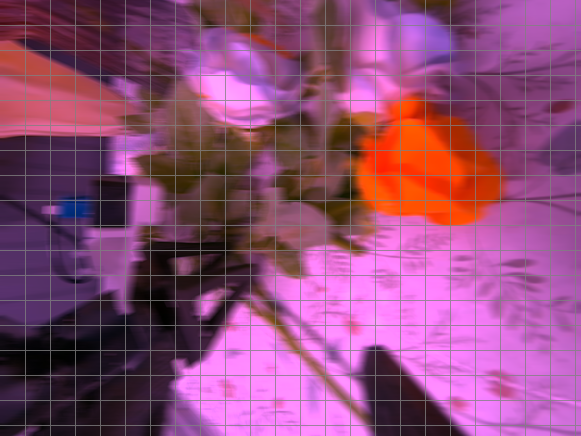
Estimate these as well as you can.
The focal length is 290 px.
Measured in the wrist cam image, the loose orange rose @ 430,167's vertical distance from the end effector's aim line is 43 mm up.
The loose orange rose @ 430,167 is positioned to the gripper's right.
